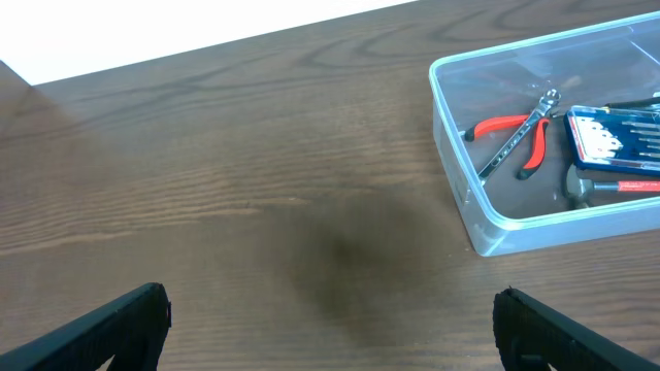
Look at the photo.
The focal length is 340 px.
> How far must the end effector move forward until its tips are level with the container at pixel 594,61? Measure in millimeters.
The approach depth from the fingertips to the container at pixel 594,61 is about 303 millimeters.
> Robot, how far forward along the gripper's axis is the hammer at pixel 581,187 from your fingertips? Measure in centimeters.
Along the tool axis, the hammer at pixel 581,187 sits beyond the tool tip by 22.1 centimeters.
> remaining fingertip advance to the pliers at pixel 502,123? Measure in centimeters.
The fingertips would come level with the pliers at pixel 502,123 after a forward move of 30.3 centimeters.
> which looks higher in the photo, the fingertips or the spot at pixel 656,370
The fingertips are higher in the photo.
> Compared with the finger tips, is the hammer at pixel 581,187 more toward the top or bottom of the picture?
The hammer at pixel 581,187 is closer to the top edge than the finger tips.
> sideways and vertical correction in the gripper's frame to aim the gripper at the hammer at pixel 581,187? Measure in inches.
To center the hammer at pixel 581,187 on the tool axis, the gripper moves 9.6 inches to the right and 2.8 inches down.
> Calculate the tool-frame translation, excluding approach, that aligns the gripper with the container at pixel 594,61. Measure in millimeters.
To line the gripper up with the container at pixel 594,61 in its own frame, it should move 277 millimeters to the right and 37 millimeters up.
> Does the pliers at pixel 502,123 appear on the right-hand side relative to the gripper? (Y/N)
Y
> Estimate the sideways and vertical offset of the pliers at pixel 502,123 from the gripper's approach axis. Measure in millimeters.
The sideways and vertical offset from the gripper's axis to the pliers at pixel 502,123 is 194 millimeters to the right and 31 millimeters down.
